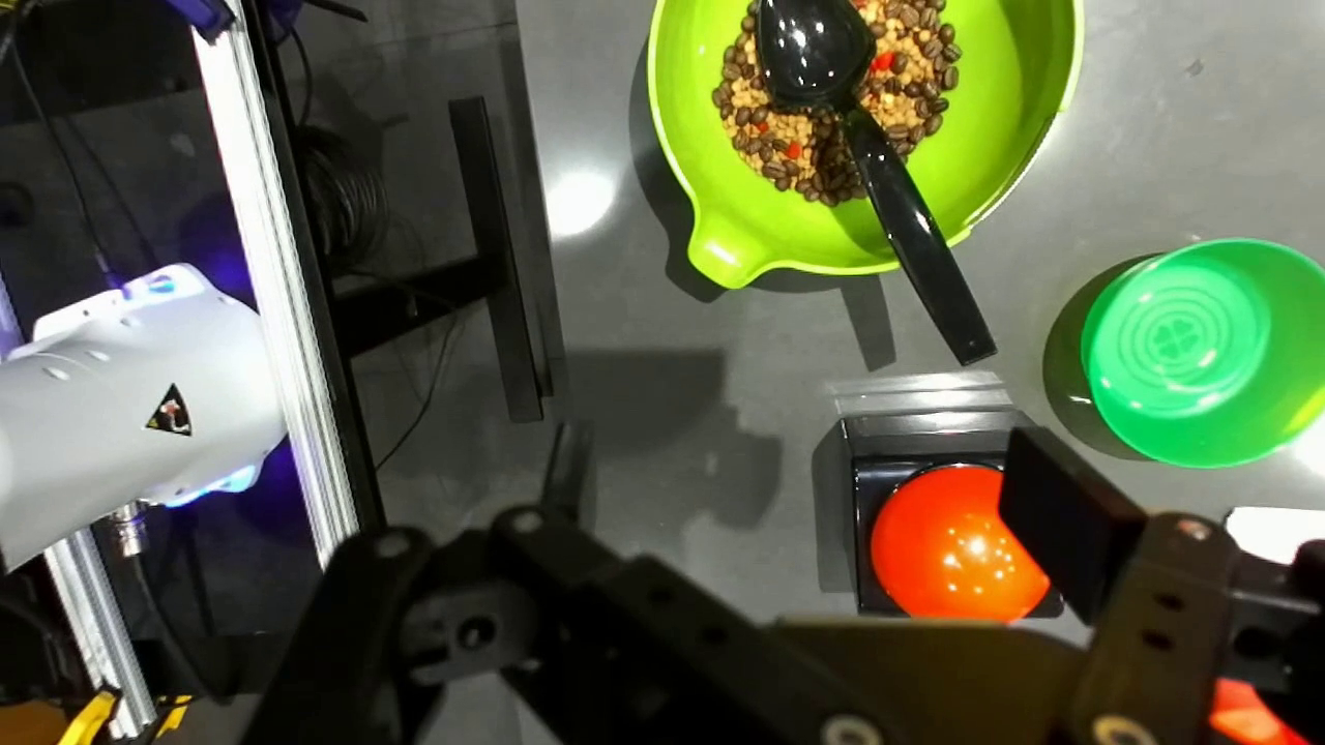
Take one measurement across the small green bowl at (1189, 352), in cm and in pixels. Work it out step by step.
Real size: about 11.9 cm
Edges: (1202, 242), (1202, 468)
Size in pixels = 468 - 242 = 226 px
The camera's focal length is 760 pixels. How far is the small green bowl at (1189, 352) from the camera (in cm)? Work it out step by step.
Depth = focal length * real size / size in pixels = 760 * 11.9 / 226 = 40.0 cm
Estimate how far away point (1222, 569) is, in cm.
10.4
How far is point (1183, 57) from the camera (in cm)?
39.6
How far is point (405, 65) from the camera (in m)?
1.272
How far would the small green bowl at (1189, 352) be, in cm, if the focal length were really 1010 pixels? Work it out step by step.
Depth = focal length * real size / size in pixels = 1010 * 11.9 / 226 = 53.2 cm
